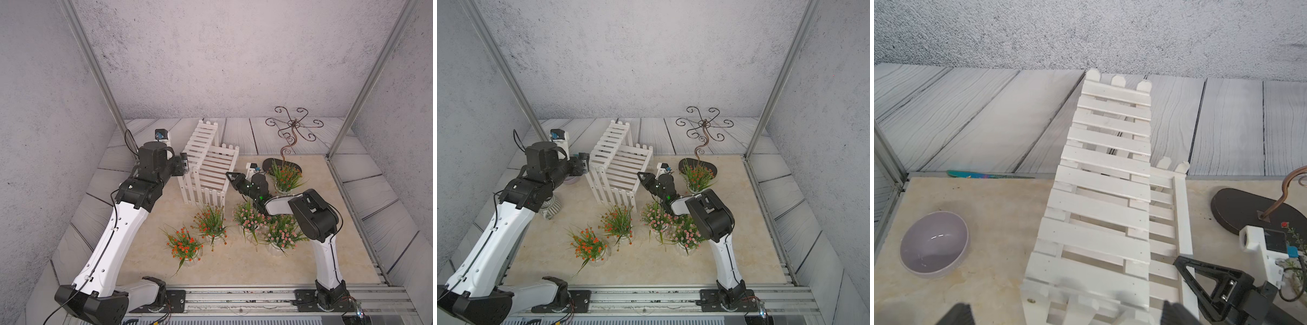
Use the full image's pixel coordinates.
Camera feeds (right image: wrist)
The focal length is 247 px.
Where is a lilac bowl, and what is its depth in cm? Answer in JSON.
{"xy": [934, 244], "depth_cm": 47.5}
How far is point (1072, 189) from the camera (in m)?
0.26
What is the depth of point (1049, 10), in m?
0.38
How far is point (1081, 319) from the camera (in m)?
0.21
